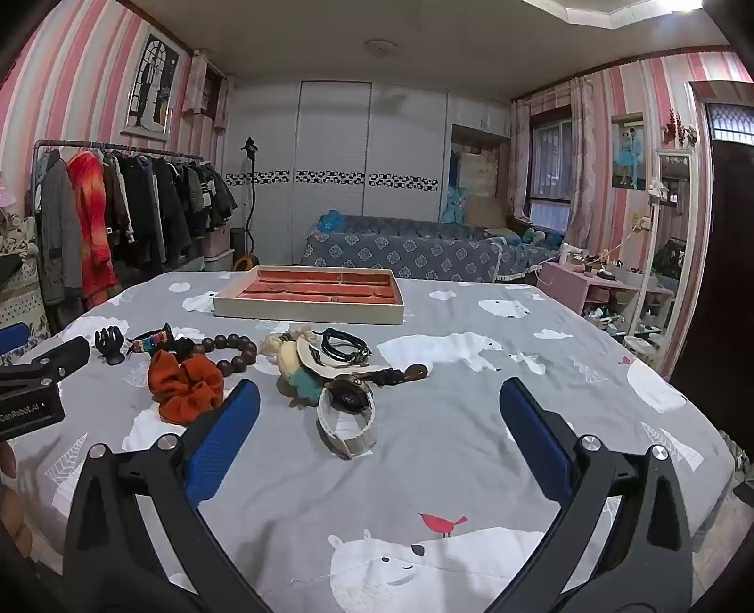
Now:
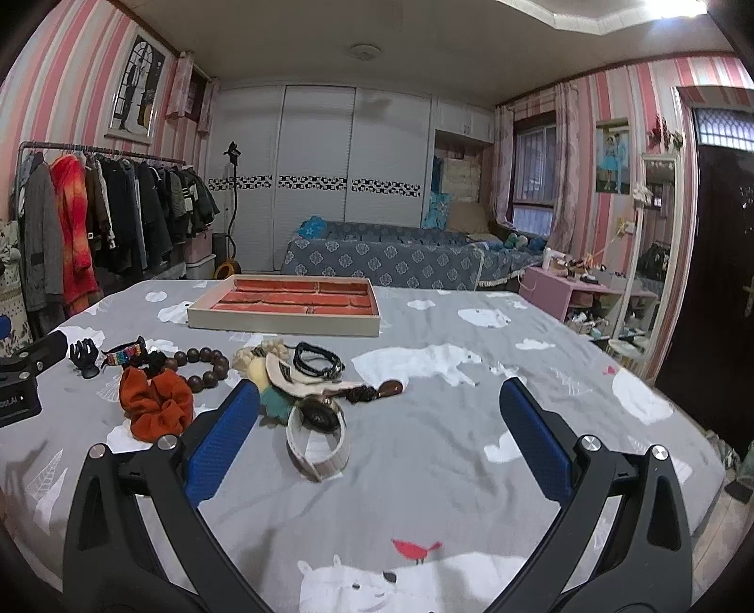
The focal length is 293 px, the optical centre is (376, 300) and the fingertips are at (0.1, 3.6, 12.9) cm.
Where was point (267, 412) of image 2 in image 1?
[298, 393]
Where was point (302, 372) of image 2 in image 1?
[331, 356]
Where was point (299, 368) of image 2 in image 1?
[328, 353]
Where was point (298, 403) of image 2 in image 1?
[328, 385]
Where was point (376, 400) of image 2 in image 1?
[402, 383]
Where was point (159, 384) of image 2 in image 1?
[190, 367]
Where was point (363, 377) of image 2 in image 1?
[389, 362]
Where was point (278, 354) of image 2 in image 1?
[307, 339]
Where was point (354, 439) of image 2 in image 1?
[382, 419]
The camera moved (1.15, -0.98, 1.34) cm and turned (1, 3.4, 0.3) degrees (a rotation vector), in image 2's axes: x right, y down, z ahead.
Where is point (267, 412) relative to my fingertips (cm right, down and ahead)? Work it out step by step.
Match in image 1: (298, 393)
Lens distortion: too large to triangulate
Depth ≈ 24.5 cm
Right of the camera ≈ -10.2 cm
Down from the camera ≈ 10.5 cm
From the fingertips = (right, down, depth) - fingertips = (-10.2, 10.5, 24.5) - (0.1, 3.6, 12.9) = (-10.3, 6.9, 11.6) cm
Between the fingers? no
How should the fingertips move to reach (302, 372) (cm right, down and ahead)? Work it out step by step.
Match in image 1: (331, 356)
Lens distortion: too large to triangulate
Depth ≈ 31.9 cm
Right of the camera ≈ -8.5 cm
Down from the camera ≈ 8.3 cm
From the fingertips = (right, down, depth) - fingertips = (-8.5, 8.3, 31.9) - (0.1, 3.6, 12.9) = (-8.6, 4.7, 19.0) cm
Between the fingers? no
